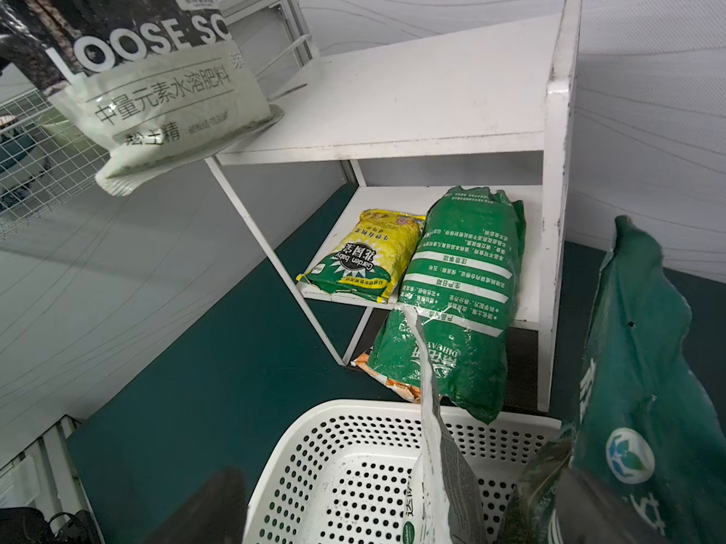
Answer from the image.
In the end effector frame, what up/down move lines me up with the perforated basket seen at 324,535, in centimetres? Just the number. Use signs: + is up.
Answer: -35.1
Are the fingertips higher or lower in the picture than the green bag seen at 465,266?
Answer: Lower
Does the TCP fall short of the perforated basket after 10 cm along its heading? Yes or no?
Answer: Yes
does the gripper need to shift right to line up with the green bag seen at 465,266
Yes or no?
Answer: Yes
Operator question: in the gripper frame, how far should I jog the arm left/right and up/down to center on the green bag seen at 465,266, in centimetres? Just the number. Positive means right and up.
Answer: [6.7, -5.2]
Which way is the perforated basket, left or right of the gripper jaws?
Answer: left
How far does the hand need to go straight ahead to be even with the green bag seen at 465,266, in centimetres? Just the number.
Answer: 25.5
